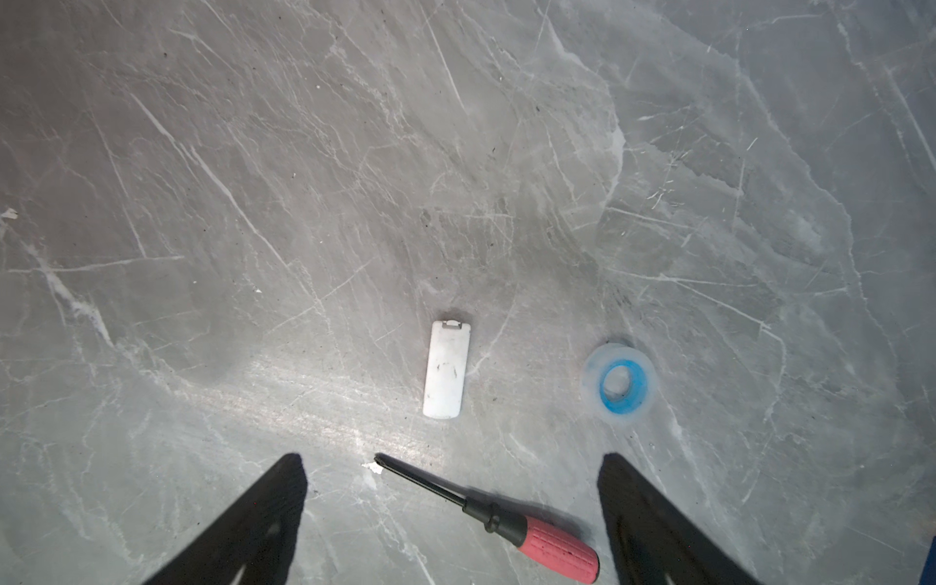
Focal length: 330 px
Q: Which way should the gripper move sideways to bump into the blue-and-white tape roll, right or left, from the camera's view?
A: right
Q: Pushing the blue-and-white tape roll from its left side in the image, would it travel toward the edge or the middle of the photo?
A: the edge
